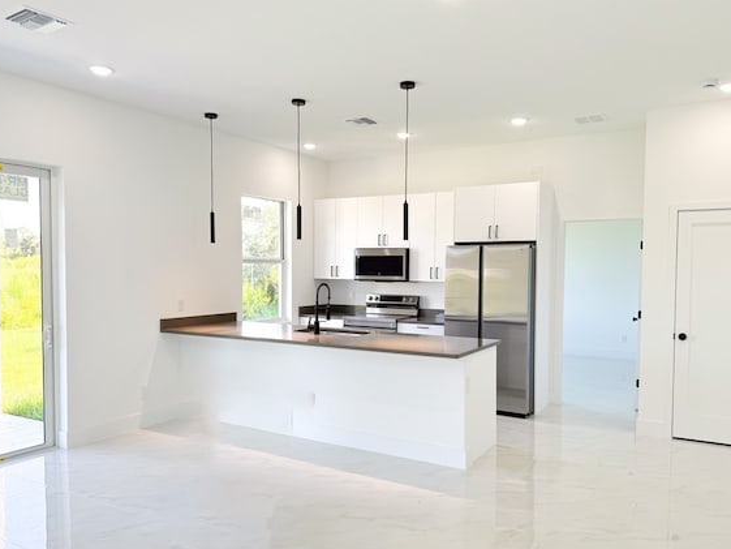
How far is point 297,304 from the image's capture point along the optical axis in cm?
697

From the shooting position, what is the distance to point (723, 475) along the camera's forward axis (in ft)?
13.0

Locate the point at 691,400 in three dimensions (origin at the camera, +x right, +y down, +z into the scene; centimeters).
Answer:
(279, 108, 479)

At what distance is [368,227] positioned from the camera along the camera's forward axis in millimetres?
6823

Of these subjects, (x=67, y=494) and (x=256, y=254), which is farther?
(x=256, y=254)

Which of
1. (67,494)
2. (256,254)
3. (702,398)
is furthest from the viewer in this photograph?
(256,254)

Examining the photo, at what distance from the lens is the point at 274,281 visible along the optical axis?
6773mm

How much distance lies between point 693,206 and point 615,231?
14.7ft

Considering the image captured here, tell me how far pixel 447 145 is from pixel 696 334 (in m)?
3.18

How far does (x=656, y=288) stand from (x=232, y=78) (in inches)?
154

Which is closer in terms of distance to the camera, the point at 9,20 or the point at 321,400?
the point at 9,20

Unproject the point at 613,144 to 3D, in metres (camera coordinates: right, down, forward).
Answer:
(2.52, -1.32, 5.77)

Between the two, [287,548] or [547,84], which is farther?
[547,84]

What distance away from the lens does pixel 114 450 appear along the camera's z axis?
4551 millimetres

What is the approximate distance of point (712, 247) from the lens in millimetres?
4686

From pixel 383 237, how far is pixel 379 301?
2.68ft

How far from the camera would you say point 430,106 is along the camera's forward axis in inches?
191

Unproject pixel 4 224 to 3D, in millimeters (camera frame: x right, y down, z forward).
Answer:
(-2742, -374, 4387)

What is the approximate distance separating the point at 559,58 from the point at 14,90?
3879mm

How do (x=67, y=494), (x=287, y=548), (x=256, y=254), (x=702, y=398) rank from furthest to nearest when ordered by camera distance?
(x=256, y=254) → (x=702, y=398) → (x=67, y=494) → (x=287, y=548)

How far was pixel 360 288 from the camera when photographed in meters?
7.32

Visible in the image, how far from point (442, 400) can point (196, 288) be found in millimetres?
2822

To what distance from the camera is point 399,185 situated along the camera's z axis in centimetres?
704
